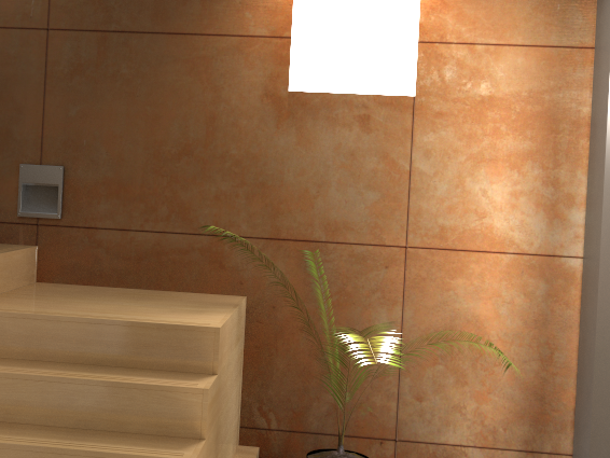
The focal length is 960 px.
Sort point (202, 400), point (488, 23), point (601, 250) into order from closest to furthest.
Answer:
point (202, 400) → point (601, 250) → point (488, 23)

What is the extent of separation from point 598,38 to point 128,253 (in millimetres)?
2416

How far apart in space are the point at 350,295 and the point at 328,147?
717 millimetres

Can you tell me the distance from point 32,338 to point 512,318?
2.22m

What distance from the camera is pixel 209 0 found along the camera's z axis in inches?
180

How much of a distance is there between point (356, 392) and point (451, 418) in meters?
0.46

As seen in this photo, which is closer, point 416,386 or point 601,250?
point 601,250

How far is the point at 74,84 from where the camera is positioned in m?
4.61

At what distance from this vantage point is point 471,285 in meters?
4.59

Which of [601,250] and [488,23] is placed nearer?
[601,250]

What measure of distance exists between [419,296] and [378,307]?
0.20 meters

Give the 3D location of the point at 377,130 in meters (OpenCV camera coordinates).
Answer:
(0.34, -0.47, 4.57)

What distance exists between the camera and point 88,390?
11.2 ft

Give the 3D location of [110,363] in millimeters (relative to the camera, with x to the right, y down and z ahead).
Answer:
(-748, 518, 3655)

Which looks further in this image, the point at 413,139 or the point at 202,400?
the point at 413,139

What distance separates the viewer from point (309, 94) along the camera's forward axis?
4572 mm

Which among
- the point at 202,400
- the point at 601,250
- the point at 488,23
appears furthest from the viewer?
the point at 488,23

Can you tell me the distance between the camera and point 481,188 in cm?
456

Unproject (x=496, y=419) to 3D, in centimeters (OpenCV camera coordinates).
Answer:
(89, 89, 461)

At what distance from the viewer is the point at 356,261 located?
181 inches

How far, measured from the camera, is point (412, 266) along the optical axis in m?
4.59

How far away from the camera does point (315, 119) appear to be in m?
4.57

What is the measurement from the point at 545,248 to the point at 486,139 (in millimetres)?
574
